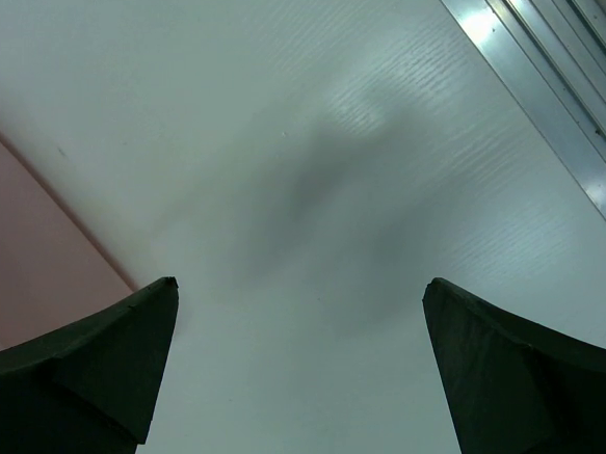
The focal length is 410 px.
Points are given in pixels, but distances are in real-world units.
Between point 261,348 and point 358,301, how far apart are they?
0.294 ft

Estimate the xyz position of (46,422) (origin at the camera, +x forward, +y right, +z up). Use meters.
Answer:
(0.073, -0.046, -0.035)

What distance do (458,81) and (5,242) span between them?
0.981ft

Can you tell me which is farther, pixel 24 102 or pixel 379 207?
pixel 24 102

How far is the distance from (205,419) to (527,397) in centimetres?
33.8

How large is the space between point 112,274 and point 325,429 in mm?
216

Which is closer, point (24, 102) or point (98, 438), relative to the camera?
point (98, 438)

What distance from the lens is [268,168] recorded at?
287 millimetres

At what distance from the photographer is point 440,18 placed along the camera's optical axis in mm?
242

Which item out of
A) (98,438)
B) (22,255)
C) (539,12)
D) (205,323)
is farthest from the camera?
(205,323)

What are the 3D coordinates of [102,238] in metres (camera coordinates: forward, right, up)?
(0.328, -0.161, -0.009)

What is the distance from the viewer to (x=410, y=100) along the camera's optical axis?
0.26 meters

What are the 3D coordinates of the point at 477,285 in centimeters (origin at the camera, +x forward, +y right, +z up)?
(28.1, 12.1, -4.0)

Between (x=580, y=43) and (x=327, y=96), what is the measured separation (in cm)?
15.1

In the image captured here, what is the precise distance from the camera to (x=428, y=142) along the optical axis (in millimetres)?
262

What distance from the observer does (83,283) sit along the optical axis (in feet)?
0.96

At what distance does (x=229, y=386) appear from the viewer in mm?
346

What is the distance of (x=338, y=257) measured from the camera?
0.968 feet

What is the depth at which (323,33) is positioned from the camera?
25.7 cm

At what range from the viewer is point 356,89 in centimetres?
26.2

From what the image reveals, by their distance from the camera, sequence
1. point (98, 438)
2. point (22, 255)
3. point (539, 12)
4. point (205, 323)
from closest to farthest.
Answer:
point (98, 438) < point (539, 12) < point (22, 255) < point (205, 323)

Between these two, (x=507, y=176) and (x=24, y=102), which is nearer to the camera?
(x=507, y=176)

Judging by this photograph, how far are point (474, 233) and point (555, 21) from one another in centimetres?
13.3
